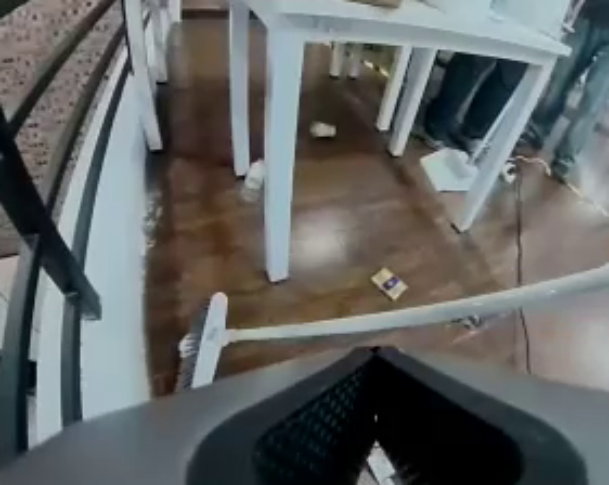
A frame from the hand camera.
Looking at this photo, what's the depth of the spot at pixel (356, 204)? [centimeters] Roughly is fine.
123 cm

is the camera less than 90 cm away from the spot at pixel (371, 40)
yes

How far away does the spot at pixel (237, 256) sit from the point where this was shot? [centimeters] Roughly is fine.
104 cm

